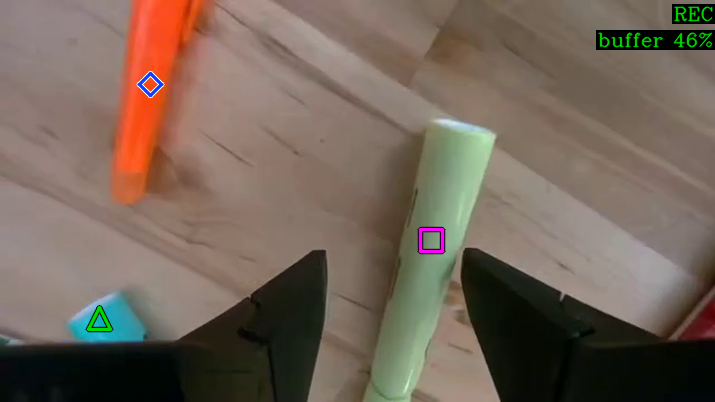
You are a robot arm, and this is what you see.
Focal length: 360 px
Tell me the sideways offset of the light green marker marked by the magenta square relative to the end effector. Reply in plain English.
From here, 0.4 inches to the right.
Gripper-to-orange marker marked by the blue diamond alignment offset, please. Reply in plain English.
Adjust 2.8 inches to the left and 2.0 inches up.
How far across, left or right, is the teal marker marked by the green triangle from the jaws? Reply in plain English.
From here, 4.1 inches to the left.
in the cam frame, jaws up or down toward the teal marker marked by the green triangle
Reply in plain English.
Shift down.
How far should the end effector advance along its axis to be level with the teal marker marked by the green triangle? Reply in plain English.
Approximately 0.3 inches.
